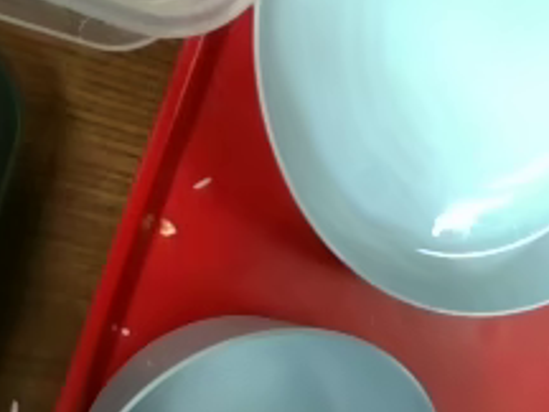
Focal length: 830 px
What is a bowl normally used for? A bowl is normally used for holding or serving food.
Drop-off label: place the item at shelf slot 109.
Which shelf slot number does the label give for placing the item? The label says to place the item at shelf slot 109.
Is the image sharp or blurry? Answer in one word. Blurry
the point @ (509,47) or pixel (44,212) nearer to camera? Pixel (44,212)
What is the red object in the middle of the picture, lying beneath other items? It is a red tray.
